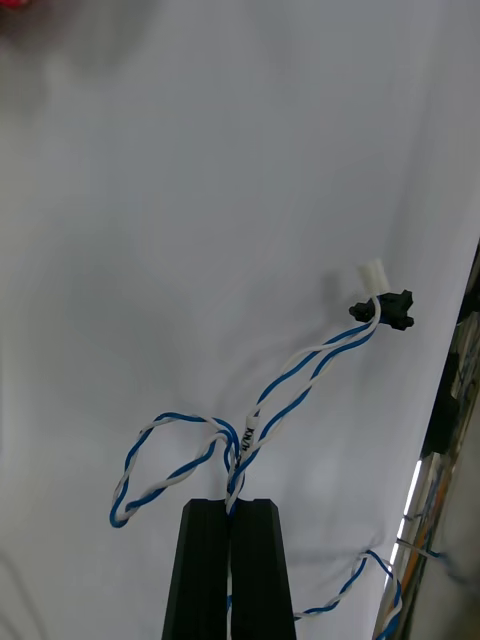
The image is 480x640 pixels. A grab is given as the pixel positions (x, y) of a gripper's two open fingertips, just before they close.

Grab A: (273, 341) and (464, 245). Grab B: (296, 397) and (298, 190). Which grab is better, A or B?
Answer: A

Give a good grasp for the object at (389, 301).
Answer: [[321, 270], [424, 327]]

